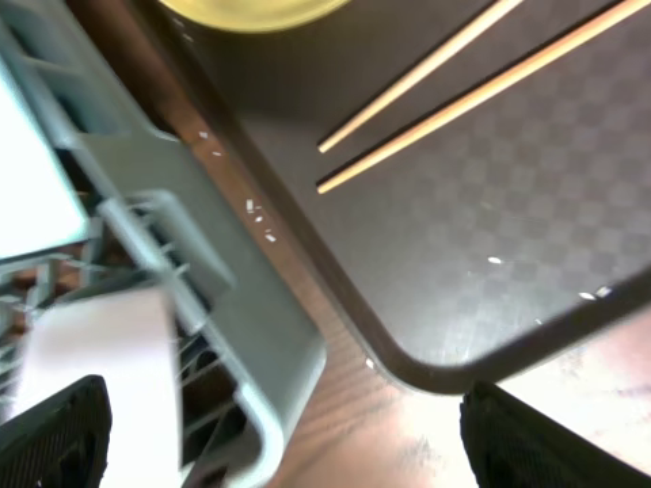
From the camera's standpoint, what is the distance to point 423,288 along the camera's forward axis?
0.26m

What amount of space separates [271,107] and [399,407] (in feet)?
0.65

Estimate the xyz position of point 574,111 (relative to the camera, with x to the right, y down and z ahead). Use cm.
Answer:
(12.8, -6.8, 23.8)

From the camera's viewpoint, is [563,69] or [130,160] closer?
[130,160]

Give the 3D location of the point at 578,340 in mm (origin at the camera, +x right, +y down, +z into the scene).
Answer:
(136, 53, 250)

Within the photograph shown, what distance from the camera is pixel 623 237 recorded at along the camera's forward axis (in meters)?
0.24

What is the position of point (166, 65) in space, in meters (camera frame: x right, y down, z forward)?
(-0.096, -0.108, 0.257)

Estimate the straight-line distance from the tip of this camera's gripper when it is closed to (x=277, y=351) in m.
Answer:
0.12

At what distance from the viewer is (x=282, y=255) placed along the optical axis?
27.0cm

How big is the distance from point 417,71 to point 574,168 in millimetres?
97

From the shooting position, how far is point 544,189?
245 mm

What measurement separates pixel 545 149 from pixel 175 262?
7.84 inches

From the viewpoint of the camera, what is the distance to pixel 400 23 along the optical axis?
0.791ft

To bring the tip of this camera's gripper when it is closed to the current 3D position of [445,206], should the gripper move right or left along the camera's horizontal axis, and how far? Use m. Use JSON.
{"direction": "right", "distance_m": 0.075}

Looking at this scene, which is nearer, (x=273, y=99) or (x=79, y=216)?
(x=79, y=216)

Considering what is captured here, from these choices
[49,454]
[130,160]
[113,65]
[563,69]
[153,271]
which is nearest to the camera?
[49,454]

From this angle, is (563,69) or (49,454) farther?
(563,69)

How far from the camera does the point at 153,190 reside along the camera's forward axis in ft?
0.66

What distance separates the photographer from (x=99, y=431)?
0.288 feet

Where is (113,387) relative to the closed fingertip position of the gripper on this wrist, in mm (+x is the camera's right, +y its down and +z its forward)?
(-67, 18, 57)

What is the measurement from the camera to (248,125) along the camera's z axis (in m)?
0.26

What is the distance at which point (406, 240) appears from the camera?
257 millimetres

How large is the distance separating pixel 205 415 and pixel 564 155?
0.26 meters

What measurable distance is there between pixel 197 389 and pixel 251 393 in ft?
0.38

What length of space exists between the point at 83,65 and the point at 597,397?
1.088 feet

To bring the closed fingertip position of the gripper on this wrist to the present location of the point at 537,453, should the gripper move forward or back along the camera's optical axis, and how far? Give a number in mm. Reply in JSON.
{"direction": "back", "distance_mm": 23}

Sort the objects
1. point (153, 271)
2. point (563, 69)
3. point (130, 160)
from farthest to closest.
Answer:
point (563, 69) > point (130, 160) > point (153, 271)
